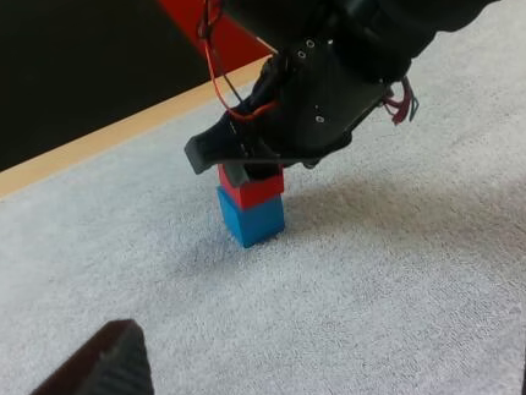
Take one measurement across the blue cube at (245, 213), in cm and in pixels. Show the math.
Actual size ≈ 5.1 cm
Opposite edges: (223, 218), (281, 207)
Size in pixels = √((281 - 223)² + (218 - 207)²) = 59 px
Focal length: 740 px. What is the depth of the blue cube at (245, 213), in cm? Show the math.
Depth = focal length · actual size / size in pixels = 740 · 5.1 / 59 = 64.0 cm
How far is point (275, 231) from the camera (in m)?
0.619
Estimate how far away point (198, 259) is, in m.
0.609
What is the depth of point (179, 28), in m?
1.126
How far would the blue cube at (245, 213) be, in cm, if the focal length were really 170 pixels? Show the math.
Depth = focal length · actual size / size in pixels = 170 · 5.1 / 59 = 14.7 cm
